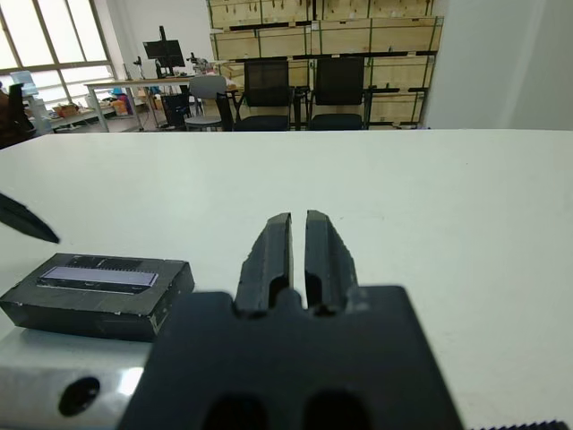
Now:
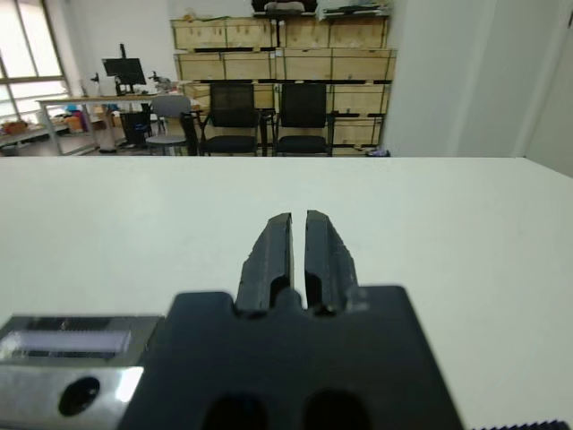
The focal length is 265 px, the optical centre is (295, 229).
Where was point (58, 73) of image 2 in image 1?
[104, 57]
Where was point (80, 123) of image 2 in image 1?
[125, 106]
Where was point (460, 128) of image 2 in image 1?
[513, 103]
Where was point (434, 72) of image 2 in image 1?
[485, 40]
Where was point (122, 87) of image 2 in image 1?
[162, 70]
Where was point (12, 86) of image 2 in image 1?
[62, 71]
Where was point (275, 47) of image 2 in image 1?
[311, 20]
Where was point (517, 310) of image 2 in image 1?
[546, 285]
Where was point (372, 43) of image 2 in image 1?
[415, 11]
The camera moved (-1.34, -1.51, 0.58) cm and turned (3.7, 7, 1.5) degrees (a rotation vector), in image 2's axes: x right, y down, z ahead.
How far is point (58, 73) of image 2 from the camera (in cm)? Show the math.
In image 1: (104, 57)
Lens distortion: too large to triangulate
Depth ≈ 383.9 cm
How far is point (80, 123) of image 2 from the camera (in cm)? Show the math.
In image 1: (125, 106)
Lens distortion: small
With the camera's turn undone = (125, 106) rotated by (-3.7, -7, -1.5) degrees = (78, 121)
Shift in x = 78 − 80 = -2 px, too small to triangulate
Depth ≈ 379.3 cm
